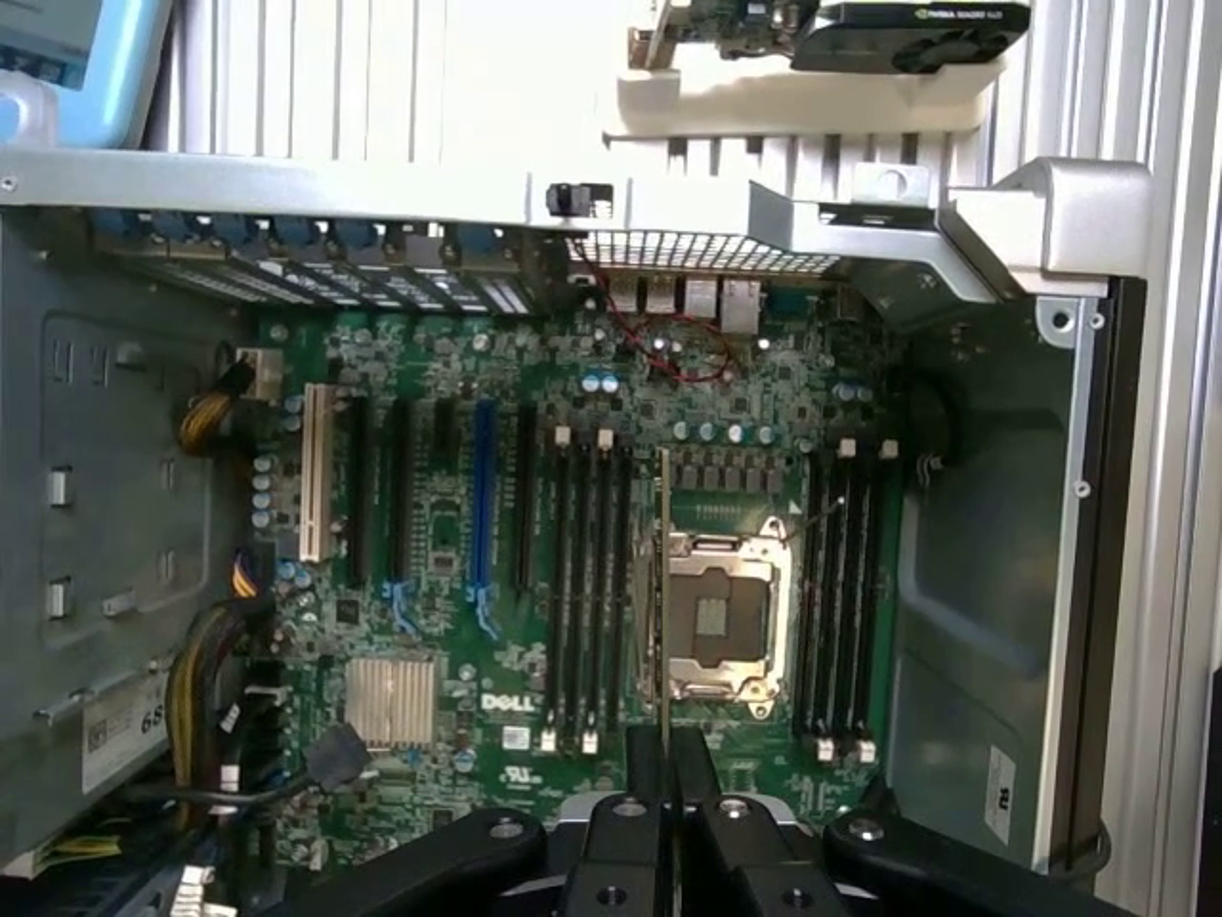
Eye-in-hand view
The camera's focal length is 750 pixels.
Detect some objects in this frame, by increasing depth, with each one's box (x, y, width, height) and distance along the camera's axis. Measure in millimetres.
- black graphics card: [792, 2, 239, 73], 313 mm
- blue device: [0, 0, 174, 147], 346 mm
- white plastic holder: [601, 46, 403, 93], 375 mm
- green motherboard: [252, 287, 649, 582], 377 mm

